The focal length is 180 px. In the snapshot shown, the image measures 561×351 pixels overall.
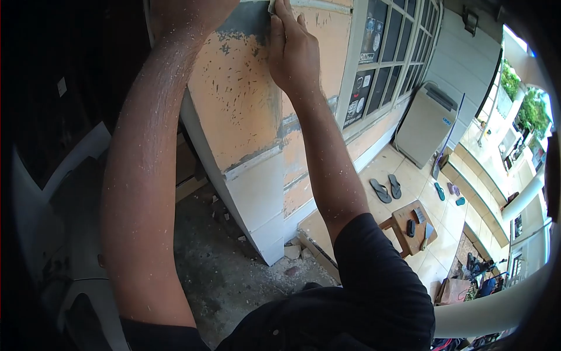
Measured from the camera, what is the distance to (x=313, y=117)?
245 millimetres

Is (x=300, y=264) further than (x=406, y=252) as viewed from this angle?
Yes

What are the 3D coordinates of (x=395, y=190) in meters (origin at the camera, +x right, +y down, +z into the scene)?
(1.073, 0.139, 1.529)

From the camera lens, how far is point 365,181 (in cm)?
166.3

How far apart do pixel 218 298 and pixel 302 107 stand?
158.2 centimetres

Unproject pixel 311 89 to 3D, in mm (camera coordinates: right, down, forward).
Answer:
(34, -118, 223)

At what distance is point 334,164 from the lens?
277mm

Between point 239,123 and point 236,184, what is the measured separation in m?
0.157

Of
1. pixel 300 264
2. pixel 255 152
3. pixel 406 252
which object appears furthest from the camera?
pixel 300 264

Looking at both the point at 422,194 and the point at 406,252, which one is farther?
the point at 422,194

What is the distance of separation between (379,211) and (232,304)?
149.3 centimetres

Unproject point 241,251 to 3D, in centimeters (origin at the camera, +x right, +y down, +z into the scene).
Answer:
(-39.3, 66.6, 144.8)

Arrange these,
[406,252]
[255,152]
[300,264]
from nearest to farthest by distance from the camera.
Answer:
[255,152], [406,252], [300,264]

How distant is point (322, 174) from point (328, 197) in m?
0.048

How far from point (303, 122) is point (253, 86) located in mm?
103

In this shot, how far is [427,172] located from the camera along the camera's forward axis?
1.703 metres

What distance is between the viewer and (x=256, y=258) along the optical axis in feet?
4.627

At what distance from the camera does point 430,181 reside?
1634 mm

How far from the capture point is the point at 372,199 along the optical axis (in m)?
1.519

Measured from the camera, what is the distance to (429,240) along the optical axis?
0.760m

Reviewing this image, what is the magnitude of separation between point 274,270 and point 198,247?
0.715m

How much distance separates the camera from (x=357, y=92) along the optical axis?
0.693 meters
